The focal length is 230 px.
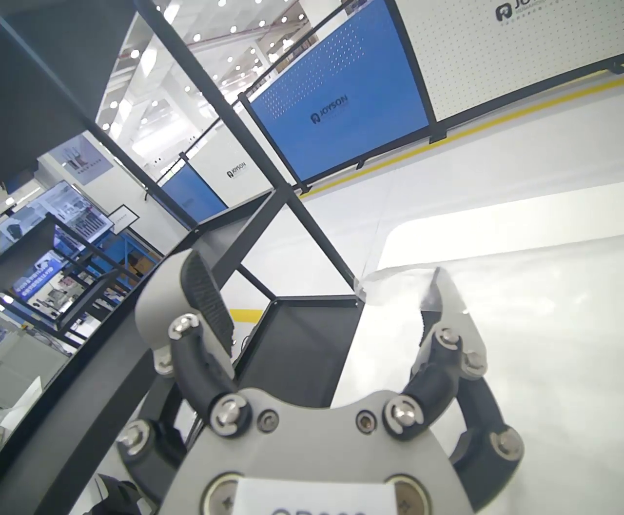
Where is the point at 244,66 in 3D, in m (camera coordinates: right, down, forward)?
(-1.123, -2.925, 3.422)

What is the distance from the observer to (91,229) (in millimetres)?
2490

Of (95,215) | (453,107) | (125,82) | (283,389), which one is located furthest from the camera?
(125,82)

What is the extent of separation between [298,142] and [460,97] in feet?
4.68

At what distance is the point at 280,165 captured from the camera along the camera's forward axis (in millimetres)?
2542

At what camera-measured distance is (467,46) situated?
1418mm

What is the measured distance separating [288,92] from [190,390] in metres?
2.47

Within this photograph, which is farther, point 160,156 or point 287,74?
point 160,156

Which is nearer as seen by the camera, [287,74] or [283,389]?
[283,389]

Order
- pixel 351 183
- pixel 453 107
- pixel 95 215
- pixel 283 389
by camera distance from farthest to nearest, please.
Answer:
pixel 95 215 → pixel 351 183 → pixel 453 107 → pixel 283 389

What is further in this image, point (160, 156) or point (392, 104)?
point (160, 156)

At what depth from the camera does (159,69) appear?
3.22 m

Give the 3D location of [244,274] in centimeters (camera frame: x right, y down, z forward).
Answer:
(-21.9, 4.9, 69.4)

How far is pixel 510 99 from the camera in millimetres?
1547

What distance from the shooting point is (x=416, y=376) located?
0.240ft

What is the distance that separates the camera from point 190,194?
119.27 inches

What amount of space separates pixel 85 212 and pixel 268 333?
314.9 centimetres

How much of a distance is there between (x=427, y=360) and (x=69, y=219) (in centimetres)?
364.2

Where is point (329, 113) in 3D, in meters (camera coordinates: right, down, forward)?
(0.103, -1.279, 2.040)

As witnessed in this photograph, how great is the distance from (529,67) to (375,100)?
1060 mm

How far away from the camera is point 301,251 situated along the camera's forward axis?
5.904 ft

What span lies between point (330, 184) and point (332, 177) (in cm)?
12.0

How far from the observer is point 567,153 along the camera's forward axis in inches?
41.34
